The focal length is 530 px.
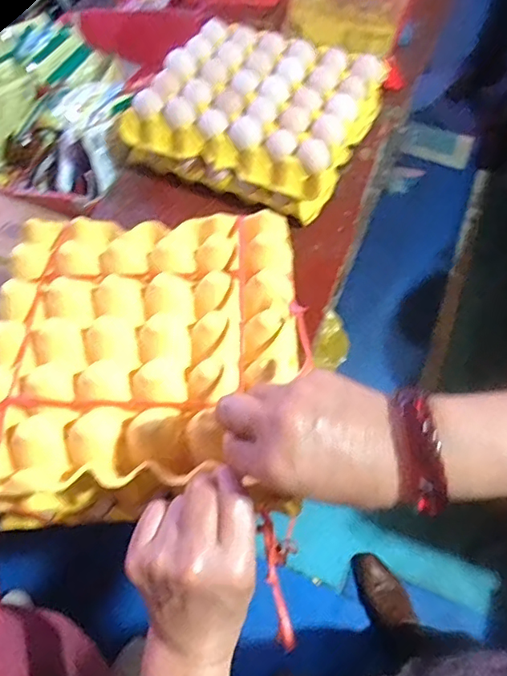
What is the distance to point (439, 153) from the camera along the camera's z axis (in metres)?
2.169

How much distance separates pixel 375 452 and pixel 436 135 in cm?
214.9

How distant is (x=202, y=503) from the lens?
340mm

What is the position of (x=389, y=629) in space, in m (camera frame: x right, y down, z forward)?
(0.332, 0.711, 1.300)

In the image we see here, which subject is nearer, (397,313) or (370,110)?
(370,110)

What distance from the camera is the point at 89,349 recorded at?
0.516 metres

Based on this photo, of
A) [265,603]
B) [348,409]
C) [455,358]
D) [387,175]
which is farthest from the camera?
[387,175]

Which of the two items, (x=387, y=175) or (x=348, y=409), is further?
(x=387, y=175)

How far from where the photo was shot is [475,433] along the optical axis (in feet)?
0.986

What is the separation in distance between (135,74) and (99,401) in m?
1.020

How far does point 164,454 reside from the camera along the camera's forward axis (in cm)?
44.4

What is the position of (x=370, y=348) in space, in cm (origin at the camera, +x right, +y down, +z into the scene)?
(37.8, 3.5, 172.5)

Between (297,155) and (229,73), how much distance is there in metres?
0.205

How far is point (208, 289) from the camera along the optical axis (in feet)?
1.733

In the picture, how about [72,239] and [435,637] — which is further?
[435,637]

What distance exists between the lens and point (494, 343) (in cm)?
165.6

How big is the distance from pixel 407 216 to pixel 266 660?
1525mm

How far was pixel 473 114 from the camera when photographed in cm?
229.3

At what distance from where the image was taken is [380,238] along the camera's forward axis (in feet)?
6.092

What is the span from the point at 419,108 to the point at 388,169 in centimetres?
34.0

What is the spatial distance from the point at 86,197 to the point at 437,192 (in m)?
1.680

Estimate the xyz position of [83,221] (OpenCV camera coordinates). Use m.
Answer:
(-0.186, -0.127, 0.585)

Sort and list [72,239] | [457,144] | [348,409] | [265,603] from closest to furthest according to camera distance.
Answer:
1. [348,409]
2. [72,239]
3. [265,603]
4. [457,144]
